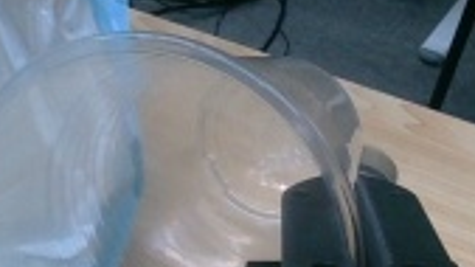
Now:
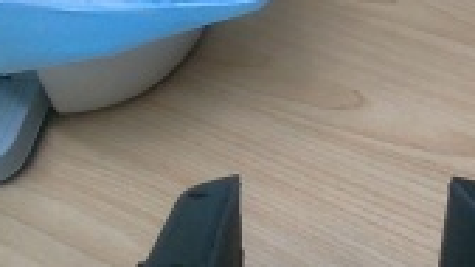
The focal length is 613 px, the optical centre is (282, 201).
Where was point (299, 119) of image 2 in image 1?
out of view
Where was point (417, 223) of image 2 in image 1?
out of view
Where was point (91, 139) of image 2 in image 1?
out of view
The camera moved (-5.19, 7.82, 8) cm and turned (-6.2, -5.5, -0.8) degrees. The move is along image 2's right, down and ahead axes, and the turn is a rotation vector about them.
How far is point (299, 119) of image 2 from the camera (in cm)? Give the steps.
In image 1: out of view, so can't triangulate
Depth by eye ≈ 22.3 cm
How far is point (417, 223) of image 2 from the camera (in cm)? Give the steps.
In image 1: out of view, so can't triangulate
Depth by eye ≈ 19.3 cm
